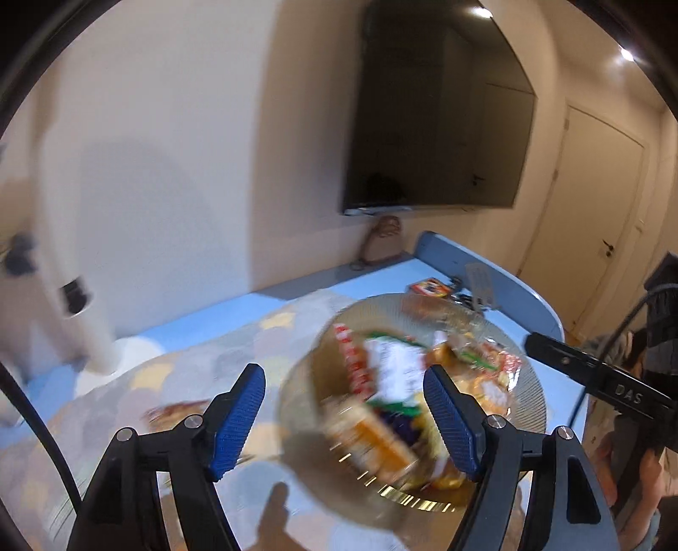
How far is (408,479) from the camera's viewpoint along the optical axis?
16.5 cm

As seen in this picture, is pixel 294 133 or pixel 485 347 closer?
pixel 485 347

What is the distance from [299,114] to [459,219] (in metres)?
0.63

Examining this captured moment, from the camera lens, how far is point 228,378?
10.68 inches

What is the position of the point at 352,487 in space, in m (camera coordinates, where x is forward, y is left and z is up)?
(0.198, -0.012, -0.175)

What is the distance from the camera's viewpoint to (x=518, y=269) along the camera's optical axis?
186.6cm

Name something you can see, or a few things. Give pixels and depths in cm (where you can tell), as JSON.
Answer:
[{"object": "patchy pastel cloth", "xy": [127, 407], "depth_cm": 19.3}, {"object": "plain door", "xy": [593, 212]}]

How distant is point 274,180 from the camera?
0.34 m

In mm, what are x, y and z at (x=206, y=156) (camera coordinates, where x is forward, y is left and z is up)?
(256, 163, 175)

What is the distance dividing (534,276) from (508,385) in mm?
2148

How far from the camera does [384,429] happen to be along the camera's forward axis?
0.17 metres

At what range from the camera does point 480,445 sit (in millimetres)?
62

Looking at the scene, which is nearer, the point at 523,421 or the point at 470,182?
the point at 523,421

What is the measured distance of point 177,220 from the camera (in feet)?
0.91

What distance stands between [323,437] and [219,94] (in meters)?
0.41

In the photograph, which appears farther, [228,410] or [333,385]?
[333,385]

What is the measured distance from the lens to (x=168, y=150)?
21.9 centimetres

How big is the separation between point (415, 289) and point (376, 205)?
0.555ft
